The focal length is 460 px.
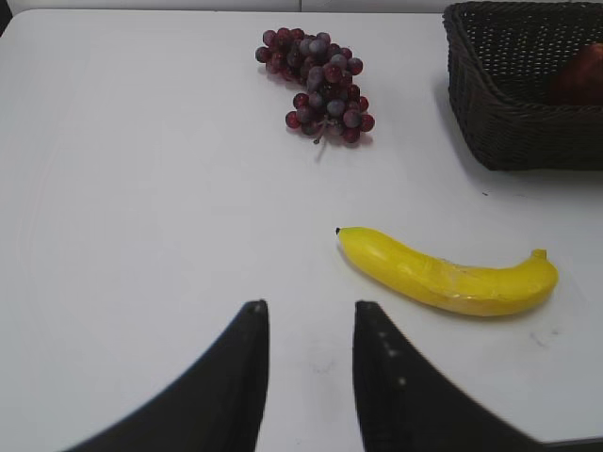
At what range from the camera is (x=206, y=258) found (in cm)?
36.0

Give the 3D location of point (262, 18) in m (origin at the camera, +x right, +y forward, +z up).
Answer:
(-0.050, 0.595, 0.246)

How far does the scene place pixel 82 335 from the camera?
315 millimetres

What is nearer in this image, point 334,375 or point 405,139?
point 334,375

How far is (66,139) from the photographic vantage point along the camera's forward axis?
0.431m

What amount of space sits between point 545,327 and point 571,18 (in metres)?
0.332

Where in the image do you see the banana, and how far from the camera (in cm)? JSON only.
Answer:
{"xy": [451, 277], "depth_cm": 32.9}

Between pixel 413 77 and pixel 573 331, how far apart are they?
317mm

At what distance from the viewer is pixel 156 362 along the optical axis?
1.010 feet

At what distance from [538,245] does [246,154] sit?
268 mm

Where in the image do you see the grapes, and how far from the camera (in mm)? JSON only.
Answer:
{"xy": [319, 84], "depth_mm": 436}

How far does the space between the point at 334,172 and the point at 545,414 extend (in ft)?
0.810

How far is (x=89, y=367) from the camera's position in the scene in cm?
30.2

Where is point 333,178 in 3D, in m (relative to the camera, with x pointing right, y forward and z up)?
(0.029, 0.425, 0.030)

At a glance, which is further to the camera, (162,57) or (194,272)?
(162,57)

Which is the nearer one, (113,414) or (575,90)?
(113,414)

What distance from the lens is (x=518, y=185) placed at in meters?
0.435

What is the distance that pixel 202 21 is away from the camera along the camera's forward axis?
1.913 ft

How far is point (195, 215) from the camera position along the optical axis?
38.6 cm
